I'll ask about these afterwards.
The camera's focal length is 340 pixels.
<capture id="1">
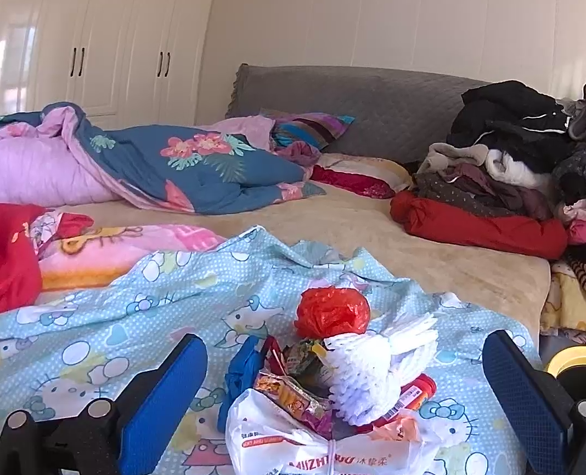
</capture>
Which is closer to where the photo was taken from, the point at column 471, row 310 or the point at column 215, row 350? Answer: point at column 215, row 350
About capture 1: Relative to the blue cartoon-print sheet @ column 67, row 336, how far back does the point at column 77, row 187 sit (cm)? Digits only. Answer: 57.8
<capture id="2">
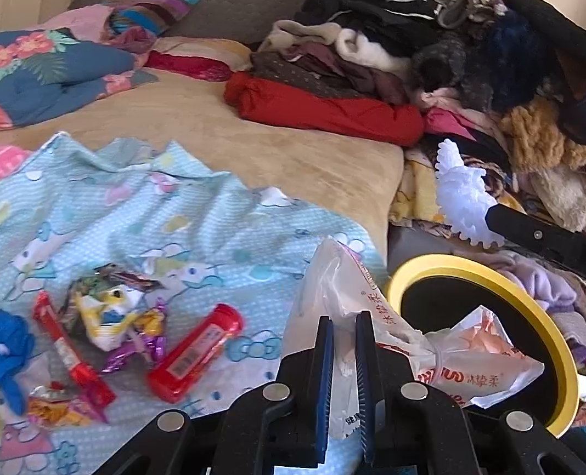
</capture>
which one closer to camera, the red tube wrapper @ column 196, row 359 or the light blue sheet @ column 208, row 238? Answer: red tube wrapper
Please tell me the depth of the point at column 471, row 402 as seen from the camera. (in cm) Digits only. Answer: 12.2
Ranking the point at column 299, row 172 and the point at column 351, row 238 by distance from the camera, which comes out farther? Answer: point at column 299, row 172
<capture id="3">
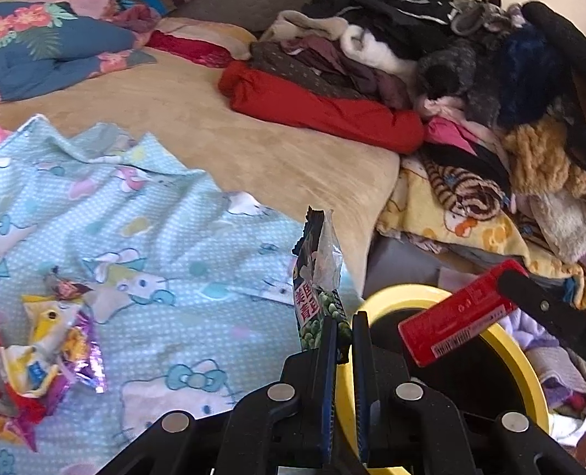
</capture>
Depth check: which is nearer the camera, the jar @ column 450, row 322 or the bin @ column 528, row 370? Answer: jar
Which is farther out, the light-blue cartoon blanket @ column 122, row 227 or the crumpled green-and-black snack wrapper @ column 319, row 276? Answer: light-blue cartoon blanket
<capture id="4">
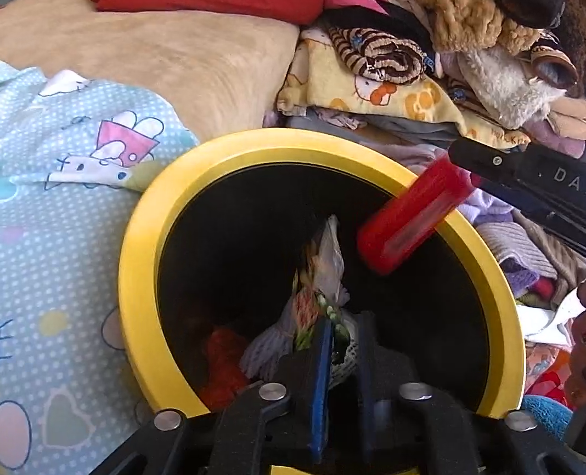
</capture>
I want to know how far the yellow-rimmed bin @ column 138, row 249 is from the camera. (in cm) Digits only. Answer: 15.6
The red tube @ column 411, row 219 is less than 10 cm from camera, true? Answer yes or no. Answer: No
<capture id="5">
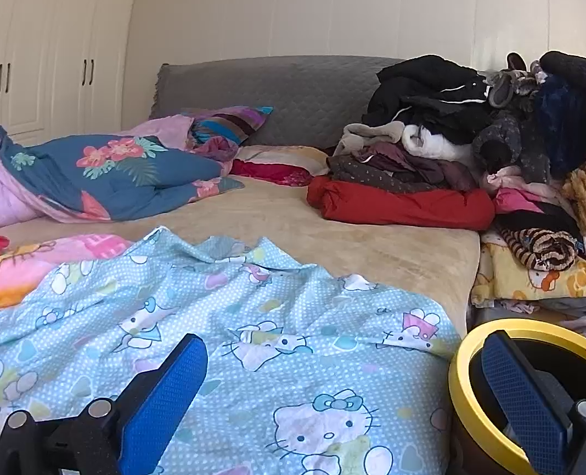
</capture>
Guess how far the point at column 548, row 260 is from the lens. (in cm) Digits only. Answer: 72.3
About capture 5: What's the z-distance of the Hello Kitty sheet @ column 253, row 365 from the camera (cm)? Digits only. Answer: 35.2
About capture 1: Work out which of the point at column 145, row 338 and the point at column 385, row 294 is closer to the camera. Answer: point at column 145, row 338
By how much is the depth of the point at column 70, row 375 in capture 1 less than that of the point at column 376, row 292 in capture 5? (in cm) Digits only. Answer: 19.2
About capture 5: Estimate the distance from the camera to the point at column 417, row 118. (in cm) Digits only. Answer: 102.5
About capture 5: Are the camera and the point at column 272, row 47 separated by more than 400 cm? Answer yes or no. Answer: No
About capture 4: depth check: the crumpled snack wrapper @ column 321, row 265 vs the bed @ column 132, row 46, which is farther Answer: bed
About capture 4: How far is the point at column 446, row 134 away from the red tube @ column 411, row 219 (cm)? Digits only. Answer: 65.3
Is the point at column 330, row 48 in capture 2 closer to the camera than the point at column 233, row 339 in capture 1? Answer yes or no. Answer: No
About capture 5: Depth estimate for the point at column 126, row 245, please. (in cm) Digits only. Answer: 61.6
